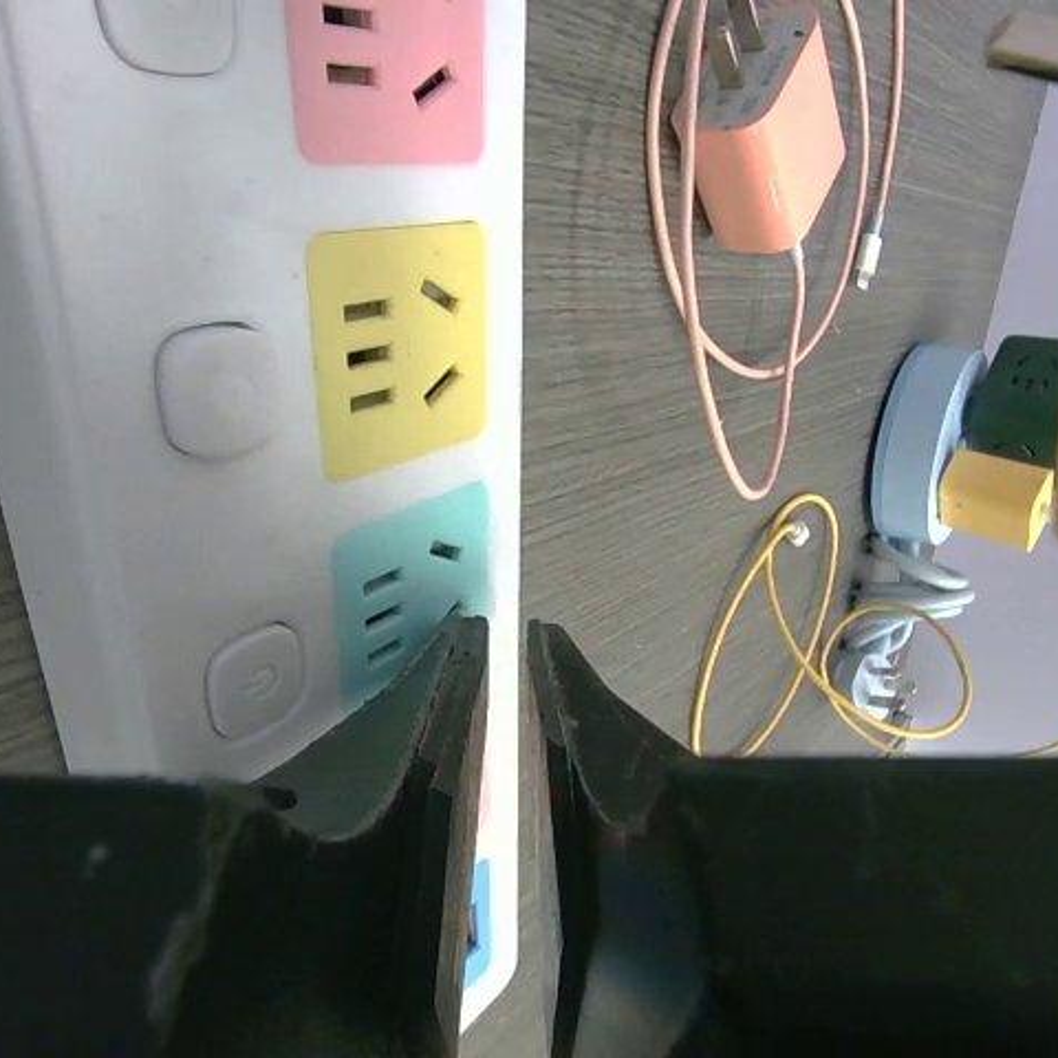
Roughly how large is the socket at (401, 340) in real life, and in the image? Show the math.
Real size ~ 3.2 cm
Edge pixels: (393, 230), (411, 457)
Size in pixels = sqrt((411 - 393)**2 + (457 - 230)**2) = 228 px
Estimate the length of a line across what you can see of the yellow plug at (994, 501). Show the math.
Real size ~ 3.7 cm
Edge pixels: (986, 535), (1005, 458)
Size in pixels = sqrt((1005 - 986)**2 + (535 - 458)**2) = 79 px
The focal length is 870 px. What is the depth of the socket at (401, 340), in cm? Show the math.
Distance = focal length * real size / size in pixels = 870 * 3.2 / 228 = 12.2 cm
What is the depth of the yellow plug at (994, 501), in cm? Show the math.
Distance = focal length * real size / size in pixels = 870 * 3.7 / 79 = 40.7 cm
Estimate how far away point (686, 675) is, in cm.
31.6
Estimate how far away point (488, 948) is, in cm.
18.8
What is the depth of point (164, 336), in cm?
9.7
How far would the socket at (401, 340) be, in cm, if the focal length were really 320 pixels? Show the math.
Distance = focal length * real size / size in pixels = 320 * 3.2 / 228 = 4.5 cm
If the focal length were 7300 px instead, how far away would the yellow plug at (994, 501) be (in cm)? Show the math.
Distance = focal length * real size / size in pixels = 7300 * 3.7 / 79 = 341.9 cm
